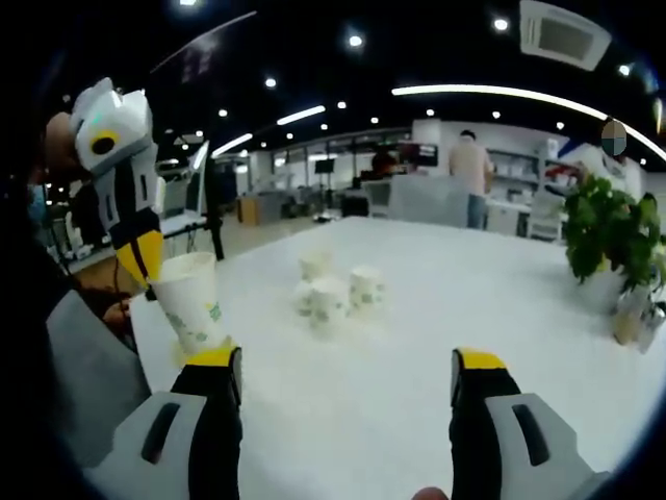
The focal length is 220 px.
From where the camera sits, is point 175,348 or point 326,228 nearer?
point 175,348

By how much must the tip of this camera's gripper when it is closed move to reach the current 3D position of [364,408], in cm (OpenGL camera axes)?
(1.2, -11.6, -7.2)

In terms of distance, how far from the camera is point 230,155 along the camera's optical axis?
4.89m

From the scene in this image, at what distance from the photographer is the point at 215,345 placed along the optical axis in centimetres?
16.1

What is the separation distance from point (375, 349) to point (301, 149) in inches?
231.75

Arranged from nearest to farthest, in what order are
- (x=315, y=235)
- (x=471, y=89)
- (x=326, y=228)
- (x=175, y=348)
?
(x=175, y=348), (x=315, y=235), (x=326, y=228), (x=471, y=89)

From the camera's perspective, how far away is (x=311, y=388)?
23.1 cm

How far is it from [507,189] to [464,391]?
16.126 feet

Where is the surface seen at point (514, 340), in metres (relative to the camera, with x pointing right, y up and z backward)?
(0.277, -0.140, -0.260)

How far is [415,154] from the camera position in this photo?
272.2 cm

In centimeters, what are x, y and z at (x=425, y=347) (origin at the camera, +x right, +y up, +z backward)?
(11.9, -13.7, -28.8)

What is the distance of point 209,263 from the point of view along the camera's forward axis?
6.40 inches

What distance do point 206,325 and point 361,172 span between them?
5.37 meters

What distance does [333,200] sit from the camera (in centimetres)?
536.5

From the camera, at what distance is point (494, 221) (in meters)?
2.26

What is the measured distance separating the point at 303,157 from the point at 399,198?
492.6 cm

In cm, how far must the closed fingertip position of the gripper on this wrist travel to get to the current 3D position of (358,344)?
19.6

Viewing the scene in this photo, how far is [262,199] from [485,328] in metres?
5.27

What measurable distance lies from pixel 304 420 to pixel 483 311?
1.161ft

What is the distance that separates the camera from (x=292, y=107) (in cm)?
386.7

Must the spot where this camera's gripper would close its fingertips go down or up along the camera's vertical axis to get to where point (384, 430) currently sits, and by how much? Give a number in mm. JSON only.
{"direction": "down", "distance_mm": 125}

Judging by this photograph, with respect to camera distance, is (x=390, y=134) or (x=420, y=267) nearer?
(x=420, y=267)

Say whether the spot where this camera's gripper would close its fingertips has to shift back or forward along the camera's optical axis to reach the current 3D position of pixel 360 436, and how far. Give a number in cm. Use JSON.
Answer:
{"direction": "forward", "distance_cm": 3.7}

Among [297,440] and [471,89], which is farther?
[471,89]

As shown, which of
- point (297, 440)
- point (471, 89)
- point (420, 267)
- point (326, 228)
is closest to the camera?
point (297, 440)

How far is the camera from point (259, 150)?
16.748 feet

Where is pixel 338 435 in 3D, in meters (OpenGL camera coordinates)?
(-0.005, -0.183, -0.167)
